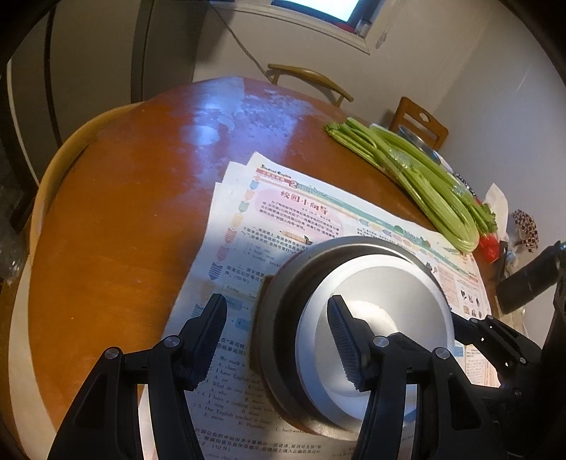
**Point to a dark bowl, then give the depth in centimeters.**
(283, 301), 14.2cm

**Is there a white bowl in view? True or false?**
True

